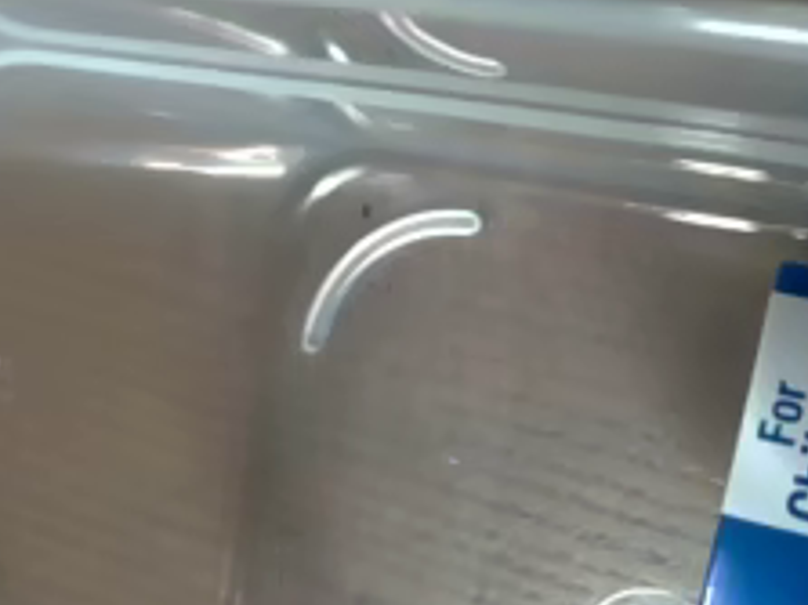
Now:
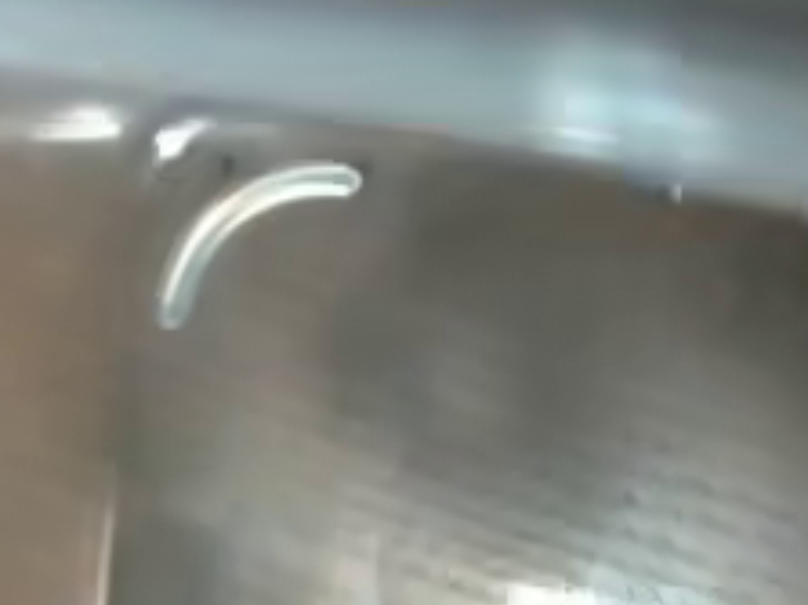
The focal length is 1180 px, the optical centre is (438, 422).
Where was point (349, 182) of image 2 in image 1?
[470, 225]
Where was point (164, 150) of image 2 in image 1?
[317, 192]
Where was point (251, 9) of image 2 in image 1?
[385, 81]
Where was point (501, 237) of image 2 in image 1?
[597, 266]
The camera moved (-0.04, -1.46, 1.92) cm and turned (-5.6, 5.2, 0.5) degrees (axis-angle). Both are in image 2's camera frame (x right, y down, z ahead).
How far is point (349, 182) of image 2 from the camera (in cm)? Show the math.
In image 1: (470, 225)
Lens distortion: small
Corrected for the turn = (470, 225) rotated by (5.6, -5.2, -0.5) degrees = (360, 104)
Disparity in y = 104 - 182 = -78 px
Pixels from centre = 104 - 422 = -318 px
Depth = (focal length * move down - pixels from centre * move ahead) / disparity = (1180 * (-1.46) - (-318) * 1.92) / (-78) = (-1722.8 - (-610.56)) / (-78) = -1112.24 / (-78) = 14.3 cm
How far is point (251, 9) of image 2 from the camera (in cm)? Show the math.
In image 1: (385, 81)
Lens distortion: small
Corrected for the turn = (385, 81) rotated by (5.6, -5.2, -0.5) degrees = (270, -51)
Disparity in y = -51 - 9 = -60 px
Pixels from centre = -51 - 422 = -473 px
Depth = (focal length * move down - pixels from centre * move ahead) / disparity = (1180 * (-1.46) - (-473) * 1.92) / (-60) = (-1722.8 - (-908.16)) / (-60) = -814.64 / (-60) = 13.6 cm
